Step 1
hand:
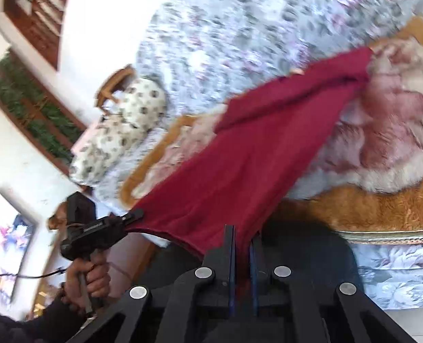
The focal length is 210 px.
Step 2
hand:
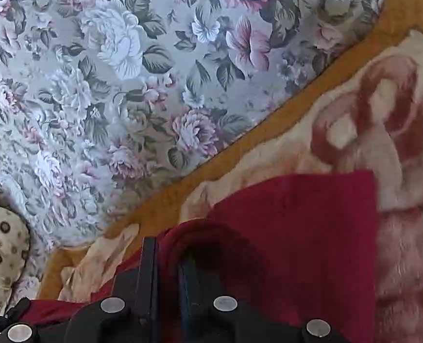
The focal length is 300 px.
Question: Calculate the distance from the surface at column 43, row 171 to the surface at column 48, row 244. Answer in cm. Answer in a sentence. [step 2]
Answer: Going straight from the surface at column 43, row 171 to the surface at column 48, row 244 covers 26.3 centimetres.

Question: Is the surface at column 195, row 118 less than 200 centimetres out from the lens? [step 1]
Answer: Yes.

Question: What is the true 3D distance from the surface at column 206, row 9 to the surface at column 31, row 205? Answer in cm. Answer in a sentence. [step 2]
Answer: Between the surface at column 206, row 9 and the surface at column 31, row 205, the distance is 68.7 centimetres.

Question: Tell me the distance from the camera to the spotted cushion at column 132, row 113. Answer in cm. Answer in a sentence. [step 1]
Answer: Along the camera's viewing axis, the spotted cushion at column 132, row 113 is 86.6 centimetres out.

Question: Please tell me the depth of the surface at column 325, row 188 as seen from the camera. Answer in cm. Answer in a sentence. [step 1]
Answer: Relative to the camera, the surface at column 325, row 188 sits at a depth of 22.2 centimetres.

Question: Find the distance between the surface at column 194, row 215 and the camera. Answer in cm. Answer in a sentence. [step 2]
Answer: The picture puts the surface at column 194, row 215 at a depth of 40.0 centimetres.

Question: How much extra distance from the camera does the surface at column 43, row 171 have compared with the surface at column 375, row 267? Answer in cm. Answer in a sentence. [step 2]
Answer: The offset in depth of the surface at column 43, row 171 relative to the surface at column 375, row 267 is 47.2 centimetres.

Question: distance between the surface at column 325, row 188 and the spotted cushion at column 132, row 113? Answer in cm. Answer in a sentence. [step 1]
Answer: The straight-line distance between the surface at column 325, row 188 and the spotted cushion at column 132, row 113 is 85.4 centimetres.

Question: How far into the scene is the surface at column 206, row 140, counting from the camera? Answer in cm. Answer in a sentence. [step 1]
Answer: The surface at column 206, row 140 has a depth from the camera of 58.4 centimetres.

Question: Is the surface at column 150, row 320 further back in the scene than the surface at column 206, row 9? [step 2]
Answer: No.

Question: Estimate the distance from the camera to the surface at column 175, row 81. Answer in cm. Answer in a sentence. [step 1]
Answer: In camera coordinates, the surface at column 175, row 81 has a depth of 88.9 centimetres.

